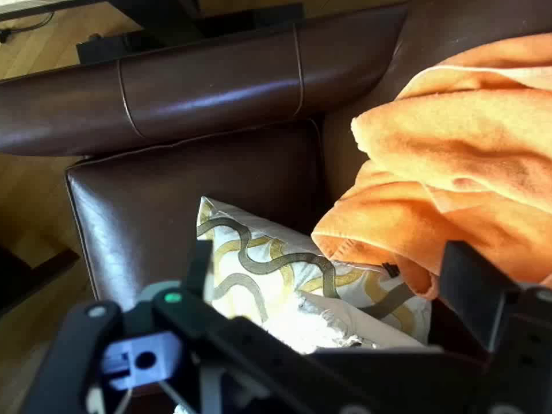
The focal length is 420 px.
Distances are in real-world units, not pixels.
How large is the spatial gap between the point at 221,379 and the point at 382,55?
62.8cm

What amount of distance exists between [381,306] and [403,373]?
49.0 centimetres

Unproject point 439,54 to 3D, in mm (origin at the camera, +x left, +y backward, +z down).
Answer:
(-207, -556, -194)

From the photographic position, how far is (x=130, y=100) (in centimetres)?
64.7

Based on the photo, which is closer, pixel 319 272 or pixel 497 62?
pixel 497 62

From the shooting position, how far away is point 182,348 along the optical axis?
10.5cm

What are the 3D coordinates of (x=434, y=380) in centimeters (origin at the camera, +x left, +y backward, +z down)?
(-3.3, -8.9, 3.6)

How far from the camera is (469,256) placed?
14.6 centimetres

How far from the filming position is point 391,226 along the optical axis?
561 millimetres

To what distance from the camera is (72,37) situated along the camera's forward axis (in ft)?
3.845

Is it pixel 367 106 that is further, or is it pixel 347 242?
pixel 367 106

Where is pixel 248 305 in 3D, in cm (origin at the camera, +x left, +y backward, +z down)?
(4.7, -71.5, 16.8)

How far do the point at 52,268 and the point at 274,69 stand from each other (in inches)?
35.74

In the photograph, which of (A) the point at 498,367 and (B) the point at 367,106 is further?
(B) the point at 367,106

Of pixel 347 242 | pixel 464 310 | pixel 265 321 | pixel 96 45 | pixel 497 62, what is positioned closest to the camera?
pixel 464 310

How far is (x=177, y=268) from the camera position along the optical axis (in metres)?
0.896

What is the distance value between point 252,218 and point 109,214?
12.51 inches

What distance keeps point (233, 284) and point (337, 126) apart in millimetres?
339

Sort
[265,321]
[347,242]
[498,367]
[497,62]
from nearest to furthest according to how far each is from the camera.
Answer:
[498,367], [497,62], [347,242], [265,321]

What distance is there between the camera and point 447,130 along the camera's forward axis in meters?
0.505

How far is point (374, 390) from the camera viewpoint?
86 mm

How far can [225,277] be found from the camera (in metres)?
0.752

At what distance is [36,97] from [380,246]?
1.855 feet
